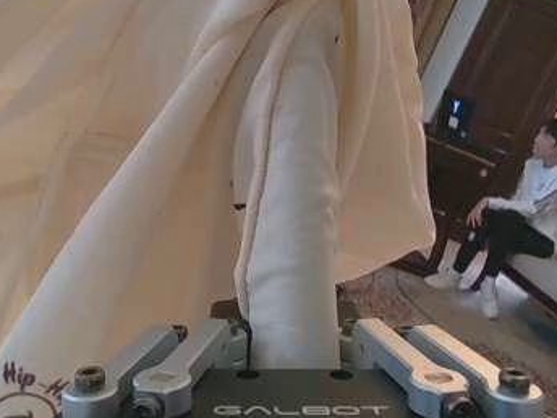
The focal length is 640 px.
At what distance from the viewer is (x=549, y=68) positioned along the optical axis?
4.820m

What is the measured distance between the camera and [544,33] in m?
4.729

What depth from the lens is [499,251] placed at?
12.601ft

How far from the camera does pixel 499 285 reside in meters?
4.318

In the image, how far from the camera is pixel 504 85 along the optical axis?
480.1 cm

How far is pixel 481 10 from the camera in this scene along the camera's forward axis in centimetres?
463.3

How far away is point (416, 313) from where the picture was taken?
10.456ft

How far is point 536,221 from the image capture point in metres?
3.779

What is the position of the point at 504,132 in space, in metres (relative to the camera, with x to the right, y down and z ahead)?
(1.729, -0.596, 4.912)

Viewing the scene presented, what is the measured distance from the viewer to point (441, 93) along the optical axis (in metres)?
4.854

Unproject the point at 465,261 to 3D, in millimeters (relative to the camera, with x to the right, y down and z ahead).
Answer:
(1127, 313, 3917)

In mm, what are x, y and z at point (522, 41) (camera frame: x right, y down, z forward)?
(1813, -1253, 4723)
